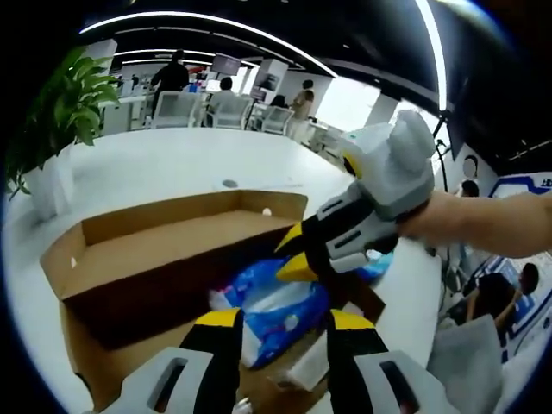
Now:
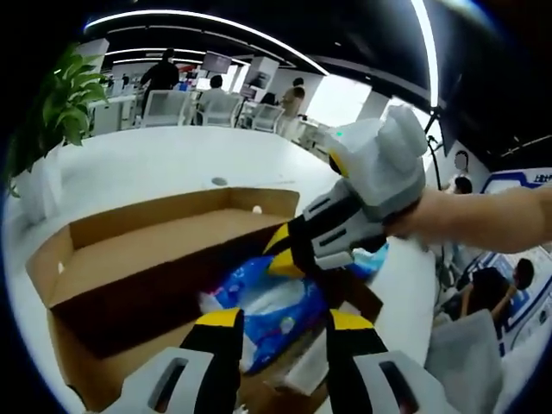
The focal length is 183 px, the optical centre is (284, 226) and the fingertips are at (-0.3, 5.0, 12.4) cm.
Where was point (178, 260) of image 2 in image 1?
[191, 258]
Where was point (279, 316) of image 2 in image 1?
[283, 314]
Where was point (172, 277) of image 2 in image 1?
[183, 275]
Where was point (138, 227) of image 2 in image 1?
[149, 226]
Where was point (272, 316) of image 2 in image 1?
[276, 314]
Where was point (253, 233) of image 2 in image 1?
[263, 234]
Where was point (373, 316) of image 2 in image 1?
[374, 317]
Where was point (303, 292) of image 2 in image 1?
[308, 292]
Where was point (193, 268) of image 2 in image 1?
[204, 267]
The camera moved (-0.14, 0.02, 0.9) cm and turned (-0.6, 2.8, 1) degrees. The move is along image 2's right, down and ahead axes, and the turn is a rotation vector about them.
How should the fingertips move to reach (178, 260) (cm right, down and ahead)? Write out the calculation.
Match in image 1: (191, 258)
Lens distortion: too large to triangulate
Estimated depth ≈ 13.1 cm
Right of the camera ≈ -8.8 cm
Down from the camera ≈ 2.7 cm
From the fingertips = (right, down, depth) - fingertips = (-8.8, 2.7, 13.1) - (-0.3, 5.0, 12.4) = (-8.5, -2.3, 0.7) cm
Between the fingers? no
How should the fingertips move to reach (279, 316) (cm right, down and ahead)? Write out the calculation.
Match in image 1: (283, 314)
Lens distortion: small
With the camera's turn undone = (283, 314) rotated by (0.6, -2.8, -1) degrees = (276, 312)
Parallax in y = 312 - 316 = -4 px, too small to triangulate
Estimated depth ≈ 16.0 cm
Right of the camera ≈ -0.6 cm
Down from the camera ≈ 8.6 cm
From the fingertips = (right, down, depth) - fingertips = (-0.6, 8.6, 16.0) - (-0.3, 5.0, 12.4) = (-0.3, 3.6, 3.6) cm
Between the fingers? no
